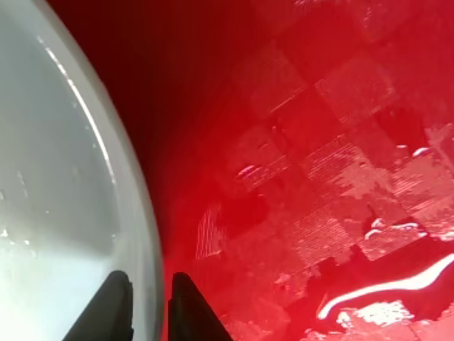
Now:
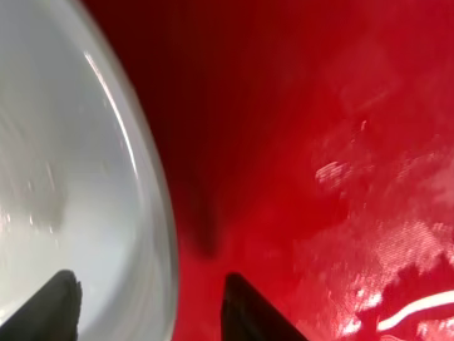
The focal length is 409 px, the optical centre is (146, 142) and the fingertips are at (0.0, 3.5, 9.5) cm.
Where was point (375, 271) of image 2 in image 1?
[297, 266]
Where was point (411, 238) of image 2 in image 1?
[327, 234]
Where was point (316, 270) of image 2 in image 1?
[245, 268]
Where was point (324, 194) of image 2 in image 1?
[245, 196]
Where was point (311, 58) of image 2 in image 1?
[222, 65]
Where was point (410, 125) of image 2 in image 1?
[316, 127]
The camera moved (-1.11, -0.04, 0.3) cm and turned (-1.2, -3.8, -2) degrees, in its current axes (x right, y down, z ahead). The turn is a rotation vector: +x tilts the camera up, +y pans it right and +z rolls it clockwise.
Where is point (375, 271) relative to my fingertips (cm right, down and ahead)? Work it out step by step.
Match in image 1: (297, 266)
Lens distortion: small
With the camera's turn undone = (297, 266) rotated by (1.2, 3.8, 2) degrees = (323, 266)
Parallax in x = 323 - 375 = -52 px
Pixels from centre = 323 - 146 = 177 px
Depth = (focal length * move right - pixels from centre * move ahead) / parallax = (409 * (-1.11) - 177 * 0.3) / (-52) = (-453.99 - 53.1) / (-52) = -507.09 / (-52) = 9.8 cm
Right of the camera = (x - centre x) * depth / focal length = (375 - 146) * 9.8 / 409 = 5.5 cm
Down from the camera = (y - centre y) * depth / focal length = (271 - 142) * 9.8 / 409 = 3.1 cm
Offset = (right, down, depth) - fingertips = (5.5, 3.1, 9.8) - (0.0, 3.5, 9.5) = (5.5, -0.4, 0.3) cm
Is that point where the fingertips would close? no
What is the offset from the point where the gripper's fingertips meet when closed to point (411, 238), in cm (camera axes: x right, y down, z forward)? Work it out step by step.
Match in image 1: (327, 234)
Lens distortion: small
With the camera's turn undone = (327, 234) rotated by (1.2, 3.8, 2) degrees = (356, 235)
Parallax in x = 356 - 411 = -55 px
Pixels from centre = 356 - 146 = 210 px
Depth = (focal length * move right - pixels from centre * move ahead) / parallax = (409 * (-1.11) - 210 * 0.3) / (-55) = (-453.99 - 63) / (-55) = -516.99 / (-55) = 9.4 cm
Right of the camera = (x - centre x) * depth / focal length = (411 - 146) * 9.4 / 409 = 6.1 cm
Down from the camera = (y - centre y) * depth / focal length = (238 - 142) * 9.4 / 409 = 2.2 cm
Offset = (right, down, depth) - fingertips = (6.1, 2.2, 9.4) - (0.0, 3.5, 9.5) = (6.1, -1.3, -0.1) cm
Is that point where the fingertips would close? no
